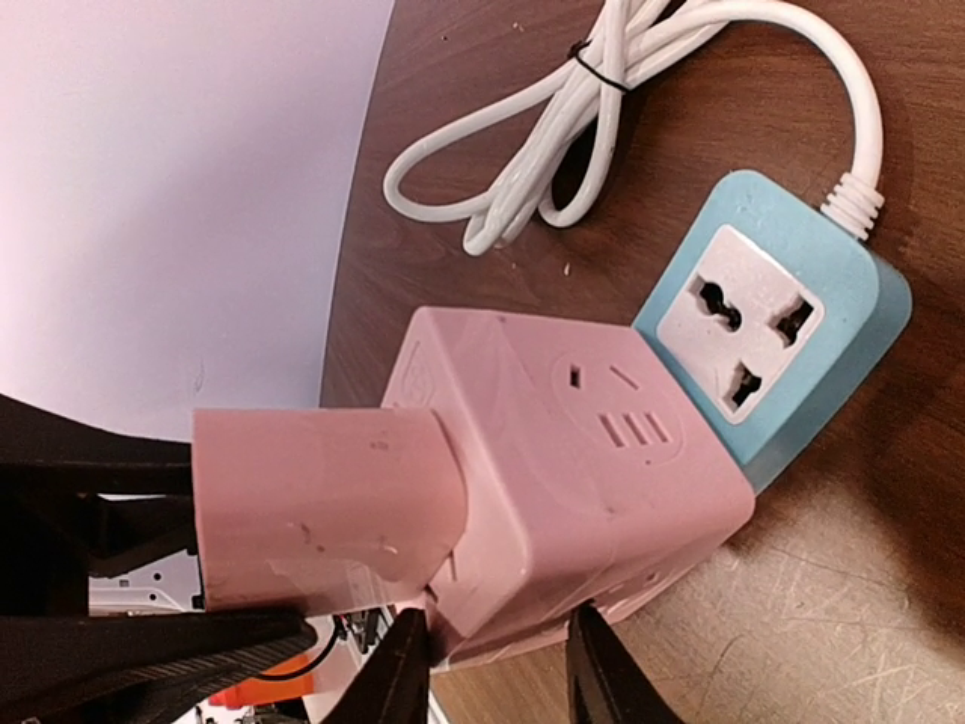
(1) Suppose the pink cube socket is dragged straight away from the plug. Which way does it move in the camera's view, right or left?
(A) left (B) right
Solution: B
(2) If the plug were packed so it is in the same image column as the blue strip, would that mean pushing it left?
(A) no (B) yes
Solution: A
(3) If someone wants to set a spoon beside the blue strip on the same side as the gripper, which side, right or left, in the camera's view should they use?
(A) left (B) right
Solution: A
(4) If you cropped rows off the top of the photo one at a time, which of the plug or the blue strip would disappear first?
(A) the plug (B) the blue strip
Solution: B
